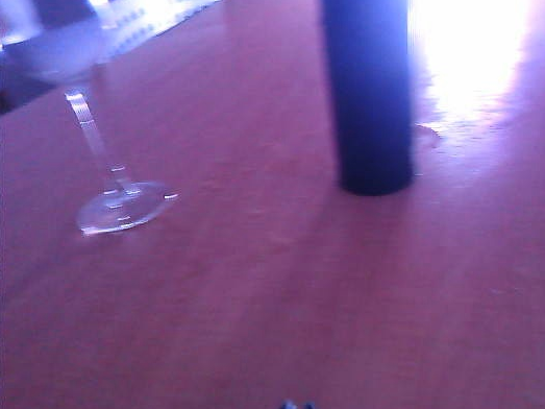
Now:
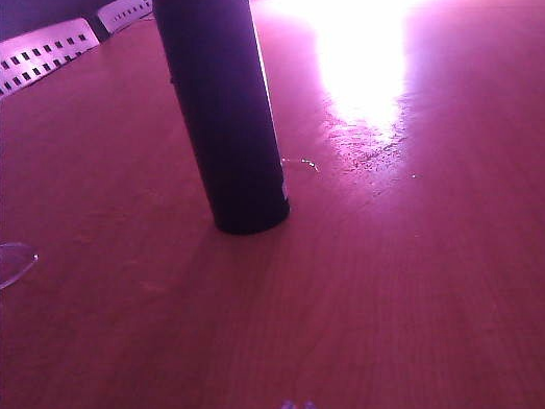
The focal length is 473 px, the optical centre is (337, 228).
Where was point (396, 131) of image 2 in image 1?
[531, 99]
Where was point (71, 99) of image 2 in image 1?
[196, 51]
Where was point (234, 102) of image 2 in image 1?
[379, 55]
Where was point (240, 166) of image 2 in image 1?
[373, 124]
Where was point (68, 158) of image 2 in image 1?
[195, 107]
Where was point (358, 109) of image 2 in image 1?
[488, 72]
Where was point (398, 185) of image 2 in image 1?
[536, 157]
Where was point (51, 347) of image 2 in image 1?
[186, 284]
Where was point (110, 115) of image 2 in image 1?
[233, 68]
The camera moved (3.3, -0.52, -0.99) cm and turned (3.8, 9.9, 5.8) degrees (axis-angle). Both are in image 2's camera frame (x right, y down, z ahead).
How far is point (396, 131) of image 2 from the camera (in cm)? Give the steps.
Same point in image 1: (531, 99)
Lens distortion: small
Corrected for the turn = (531, 99) rotated by (-3.8, -9.9, -5.8) degrees = (428, 124)
Parallax in x = 428 − 396 = 32 px
Pixels from centre = 428 − 337 = 91 px
Depth = (focal length × move right − pixels from centre × move ahead) ÷ parallax = (473 × 3.3 − 91 × (-0.99)) ÷ 32 = (1560.9 − (-90.09)) ÷ 32 = 1650.99 ÷ 32 = 51.6 cm
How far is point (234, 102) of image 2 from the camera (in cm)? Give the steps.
Same point in image 1: (379, 55)
Lens distortion: small
Corrected for the turn = (379, 55) rotated by (-3.8, -9.9, -5.8) degrees = (281, 90)
Parallax in x = 281 − 234 = 47 px
Pixels from centre = 281 − 337 = -56 px
Depth = (focal length × move right − pixels from centre × move ahead) ÷ parallax = (473 × 3.3 − (-56) × (-0.99)) ÷ 47 = (1560.9 − 55.44) ÷ 47 = 1505.46 ÷ 47 = 32.0 cm
